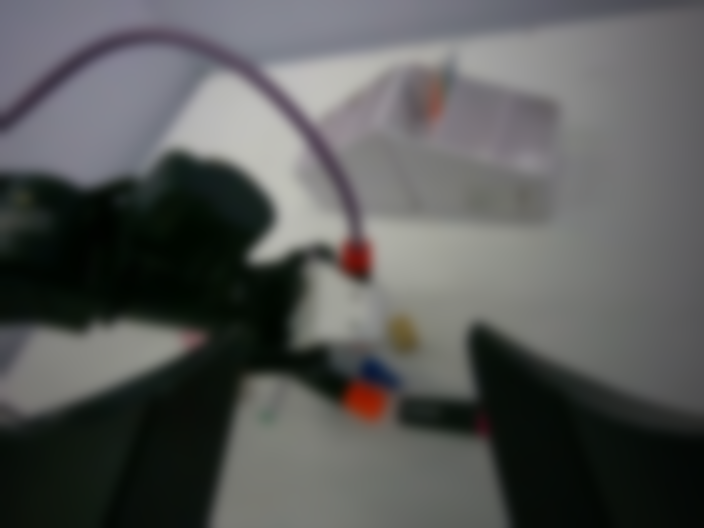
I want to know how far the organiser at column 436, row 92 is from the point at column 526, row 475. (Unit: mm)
~411 millimeters

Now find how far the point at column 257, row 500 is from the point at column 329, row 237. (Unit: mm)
~298 millimeters

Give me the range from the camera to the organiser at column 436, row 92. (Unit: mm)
~439 millimeters

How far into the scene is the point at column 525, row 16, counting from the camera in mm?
~612 millimeters

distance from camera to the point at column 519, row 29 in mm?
~627 millimeters

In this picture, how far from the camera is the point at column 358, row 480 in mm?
~381 millimeters

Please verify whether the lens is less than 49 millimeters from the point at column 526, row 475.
No

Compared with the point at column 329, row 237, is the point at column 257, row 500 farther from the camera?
No

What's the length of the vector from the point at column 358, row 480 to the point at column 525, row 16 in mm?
~636 millimeters

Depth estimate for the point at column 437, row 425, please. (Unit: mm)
~367 millimeters

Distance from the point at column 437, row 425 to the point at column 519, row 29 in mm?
~569 millimeters

